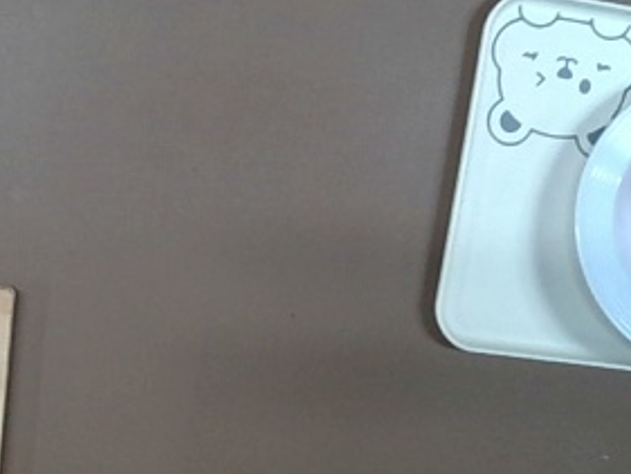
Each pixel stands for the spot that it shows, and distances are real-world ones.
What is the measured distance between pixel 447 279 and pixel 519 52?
0.173 m

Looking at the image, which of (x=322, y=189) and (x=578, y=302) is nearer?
(x=322, y=189)

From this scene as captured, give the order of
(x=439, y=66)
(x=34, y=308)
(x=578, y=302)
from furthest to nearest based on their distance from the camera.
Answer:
(x=578, y=302), (x=439, y=66), (x=34, y=308)

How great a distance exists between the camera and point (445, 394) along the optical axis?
678 mm

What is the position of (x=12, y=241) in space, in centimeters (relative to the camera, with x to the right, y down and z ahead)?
(-21.4, 0.3, 59.2)

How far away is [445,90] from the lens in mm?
650

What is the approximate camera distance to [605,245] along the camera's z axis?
68.7 centimetres

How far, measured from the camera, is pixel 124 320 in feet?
2.023

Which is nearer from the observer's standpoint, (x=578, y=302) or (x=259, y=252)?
(x=259, y=252)

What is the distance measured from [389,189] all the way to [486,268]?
95mm

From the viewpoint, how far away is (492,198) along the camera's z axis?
2.181ft

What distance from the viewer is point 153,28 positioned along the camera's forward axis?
597 mm

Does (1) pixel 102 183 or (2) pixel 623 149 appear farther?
(2) pixel 623 149

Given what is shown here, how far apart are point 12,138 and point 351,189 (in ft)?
0.803

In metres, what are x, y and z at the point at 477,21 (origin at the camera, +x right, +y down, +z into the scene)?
(0.115, -0.156, 0.649)

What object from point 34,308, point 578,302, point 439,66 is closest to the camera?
point 34,308

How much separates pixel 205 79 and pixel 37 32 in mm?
121

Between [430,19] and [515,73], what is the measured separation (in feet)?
0.245

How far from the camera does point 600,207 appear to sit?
26.89 inches

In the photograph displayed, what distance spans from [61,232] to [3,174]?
5.8cm

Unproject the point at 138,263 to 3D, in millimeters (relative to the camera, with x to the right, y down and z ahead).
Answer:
(-128, 19, 614)

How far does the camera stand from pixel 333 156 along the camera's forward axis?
0.637m

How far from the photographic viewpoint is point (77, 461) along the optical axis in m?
0.621
